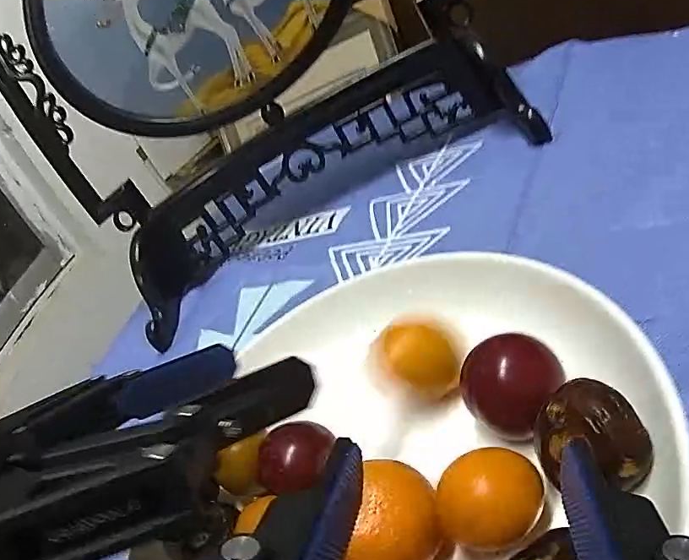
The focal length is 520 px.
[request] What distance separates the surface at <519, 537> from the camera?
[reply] Close to 14.1 cm.
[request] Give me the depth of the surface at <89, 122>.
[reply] Estimated at 129.4 cm.
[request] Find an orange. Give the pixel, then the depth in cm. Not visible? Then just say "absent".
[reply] <490, 498>, 14.3 cm
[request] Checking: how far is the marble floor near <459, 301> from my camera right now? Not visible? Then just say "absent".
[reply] absent
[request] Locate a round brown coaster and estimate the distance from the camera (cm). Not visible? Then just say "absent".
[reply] absent
